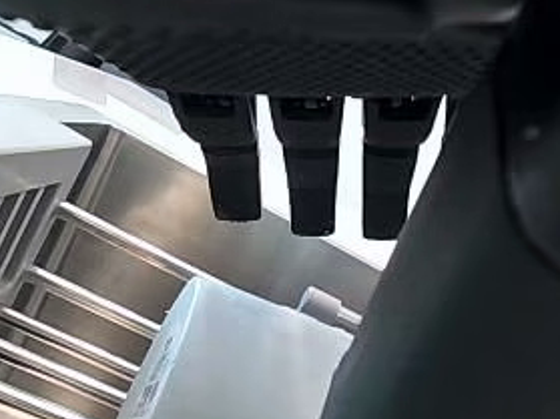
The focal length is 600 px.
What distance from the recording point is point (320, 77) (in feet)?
0.26

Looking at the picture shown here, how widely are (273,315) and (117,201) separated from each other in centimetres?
26.4

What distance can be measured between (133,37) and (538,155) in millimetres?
49

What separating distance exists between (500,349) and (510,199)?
13 mm

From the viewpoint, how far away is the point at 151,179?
0.39 metres

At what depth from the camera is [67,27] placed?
0.07m

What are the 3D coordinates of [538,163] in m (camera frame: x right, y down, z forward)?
(0.020, -0.004, 0.044)

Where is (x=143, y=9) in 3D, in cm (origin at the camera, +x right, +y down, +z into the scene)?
(-1.2, -1.8, 5.7)

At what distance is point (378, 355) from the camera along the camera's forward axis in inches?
2.36

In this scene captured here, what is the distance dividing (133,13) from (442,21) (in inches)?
1.10

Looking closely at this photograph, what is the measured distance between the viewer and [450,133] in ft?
0.18

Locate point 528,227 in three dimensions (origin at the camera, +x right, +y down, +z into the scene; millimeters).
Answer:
(19, 1, 45)

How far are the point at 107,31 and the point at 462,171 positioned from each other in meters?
0.04

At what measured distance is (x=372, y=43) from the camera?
0.07 m

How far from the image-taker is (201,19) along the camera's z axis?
0.06 metres

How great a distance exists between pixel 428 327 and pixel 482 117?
0.02 metres

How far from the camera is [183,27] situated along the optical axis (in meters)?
0.06

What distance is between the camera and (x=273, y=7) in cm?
5.4
